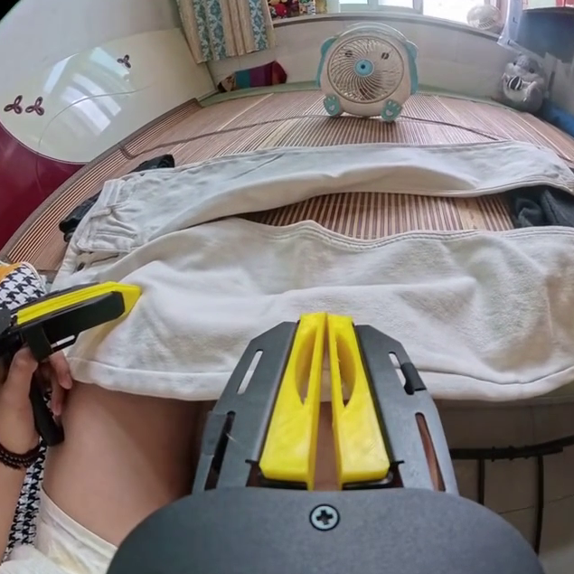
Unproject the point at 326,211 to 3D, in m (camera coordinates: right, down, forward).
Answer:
(0.065, -0.131, 0.430)

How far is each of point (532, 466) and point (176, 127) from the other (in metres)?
2.284

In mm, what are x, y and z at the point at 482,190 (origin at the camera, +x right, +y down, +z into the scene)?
(368, -207, 388)

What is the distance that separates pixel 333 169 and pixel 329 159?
54mm

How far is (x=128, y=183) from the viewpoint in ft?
2.002

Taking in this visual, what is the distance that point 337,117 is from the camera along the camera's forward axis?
80.6 cm

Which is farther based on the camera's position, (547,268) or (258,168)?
(258,168)

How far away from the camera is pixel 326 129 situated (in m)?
0.719

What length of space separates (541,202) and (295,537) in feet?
1.904

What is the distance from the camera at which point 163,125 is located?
1324 millimetres

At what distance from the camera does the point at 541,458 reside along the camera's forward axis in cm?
42.1

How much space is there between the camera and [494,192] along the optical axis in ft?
1.206

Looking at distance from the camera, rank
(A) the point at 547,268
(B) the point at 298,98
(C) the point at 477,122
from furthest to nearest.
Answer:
1. (B) the point at 298,98
2. (C) the point at 477,122
3. (A) the point at 547,268

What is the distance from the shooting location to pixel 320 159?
48.8cm

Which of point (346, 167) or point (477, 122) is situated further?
point (477, 122)

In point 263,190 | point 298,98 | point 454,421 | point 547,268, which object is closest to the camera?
point 547,268

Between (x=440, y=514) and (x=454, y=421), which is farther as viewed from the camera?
(x=454, y=421)

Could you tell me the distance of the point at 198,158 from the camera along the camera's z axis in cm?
77.0

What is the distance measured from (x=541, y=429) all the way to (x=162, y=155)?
1.538 m

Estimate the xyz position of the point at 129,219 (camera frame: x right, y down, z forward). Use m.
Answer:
(-0.357, -0.160, 0.520)

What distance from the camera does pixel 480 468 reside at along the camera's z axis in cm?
49.0

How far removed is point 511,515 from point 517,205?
0.900 m

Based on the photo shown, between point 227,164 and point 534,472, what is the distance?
1.298 metres
